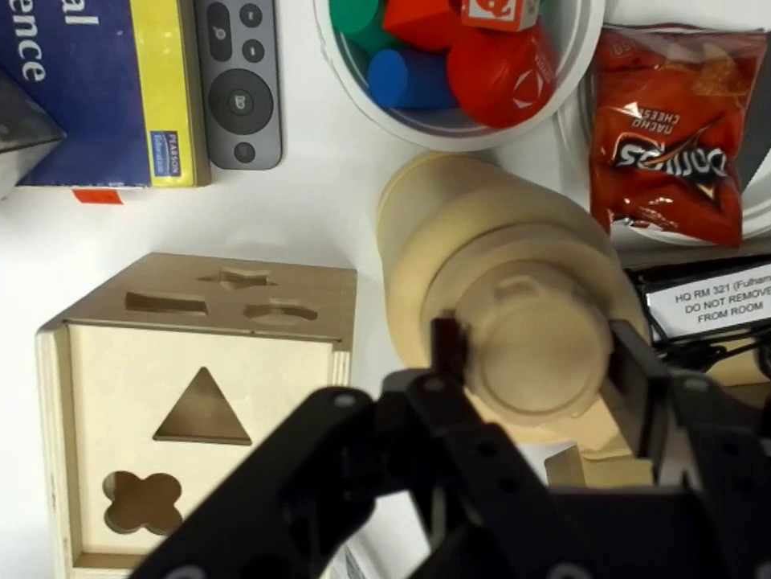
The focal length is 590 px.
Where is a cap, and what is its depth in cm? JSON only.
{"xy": [532, 320], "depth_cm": 14.7}
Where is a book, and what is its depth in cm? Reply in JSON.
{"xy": [97, 55], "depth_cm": 31.8}
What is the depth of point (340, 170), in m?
0.387
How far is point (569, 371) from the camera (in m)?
0.151
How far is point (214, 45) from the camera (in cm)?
35.5
